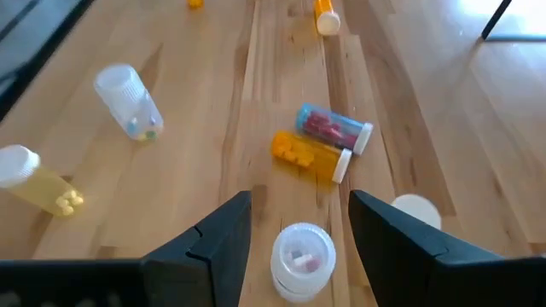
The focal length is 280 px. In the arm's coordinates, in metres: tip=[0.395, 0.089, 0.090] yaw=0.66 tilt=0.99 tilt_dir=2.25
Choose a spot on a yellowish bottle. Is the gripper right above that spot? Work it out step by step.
Yellowish bottle: at (319, 158)
Spot straight below the gripper: (301, 231)
Gap right in the image ≈ 0.020 m
Gap up in the image ≈ 0.076 m
Image right, in the arm's axes = (cos(yaw), sin(yaw)) = (cos(0.66), sin(0.66)) = (0.790, 0.613)
Image up, in the arm's axes = (-sin(yaw), cos(yaw)) = (-0.613, 0.790)
Move = gap right · image right + gap up · image up = 0.020 · (0.790, 0.613) + 0.076 · (-0.613, 0.790) = (-0.031, 0.072) m
Goal = tip + move = (0.395, 0.089) + (-0.031, 0.072) = (0.364, 0.161) m
Distance to move = √((-0.031)² + 0.072²) = 0.078 m
Lined up (within 0.02 m)? 0.078 ≥ 0.02, so no
